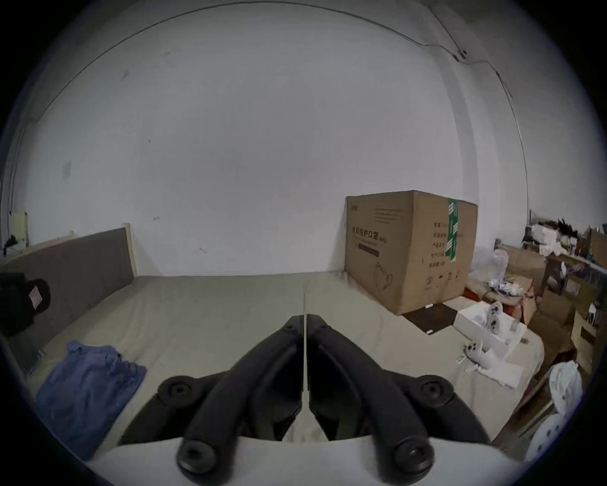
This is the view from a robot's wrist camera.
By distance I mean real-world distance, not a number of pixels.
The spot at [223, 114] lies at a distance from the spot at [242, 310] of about 112.5 centimetres.
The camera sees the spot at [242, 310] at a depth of 67.3 centimetres.
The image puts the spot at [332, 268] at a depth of 120.3 centimetres.
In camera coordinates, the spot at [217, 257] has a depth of 103.7 centimetres.
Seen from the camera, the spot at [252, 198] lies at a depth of 101.7 centimetres.
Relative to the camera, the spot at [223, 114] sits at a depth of 86.7 centimetres.
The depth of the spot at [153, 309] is 57.7 centimetres.
